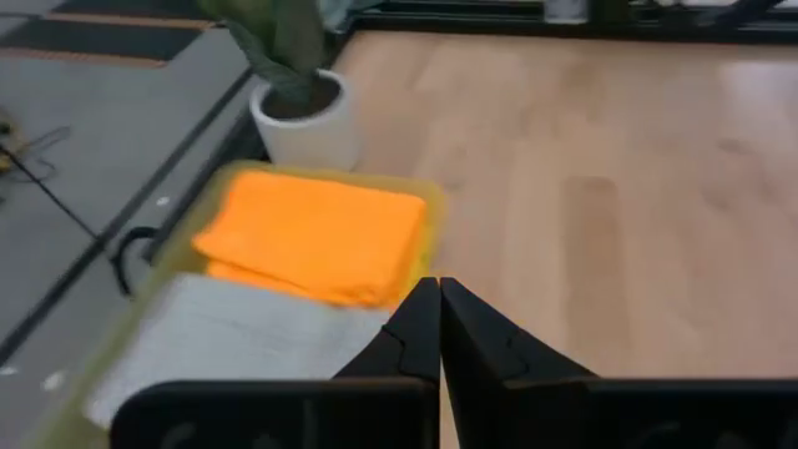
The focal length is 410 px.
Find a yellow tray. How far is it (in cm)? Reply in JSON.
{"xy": [67, 430], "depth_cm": 22.6}
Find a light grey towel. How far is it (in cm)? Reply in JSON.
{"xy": [226, 331], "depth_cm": 25.0}
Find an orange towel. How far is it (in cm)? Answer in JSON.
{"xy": [314, 238], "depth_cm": 29.2}
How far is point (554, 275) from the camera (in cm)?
33.0
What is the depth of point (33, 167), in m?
1.909
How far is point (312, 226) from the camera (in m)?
0.299
